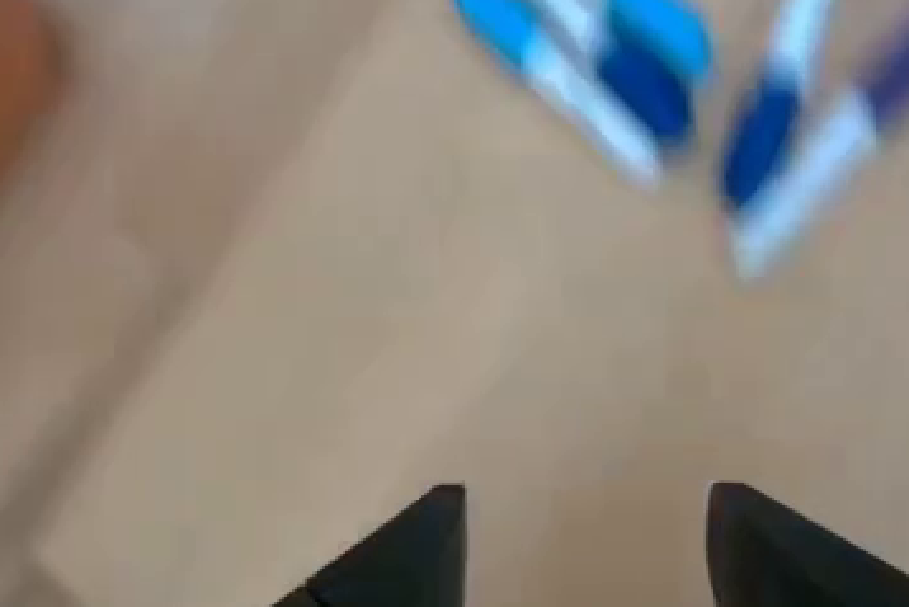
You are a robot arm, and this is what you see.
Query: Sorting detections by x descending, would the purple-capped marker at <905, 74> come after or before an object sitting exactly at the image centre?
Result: before
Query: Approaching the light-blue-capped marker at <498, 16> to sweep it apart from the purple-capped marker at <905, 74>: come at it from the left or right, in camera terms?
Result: right
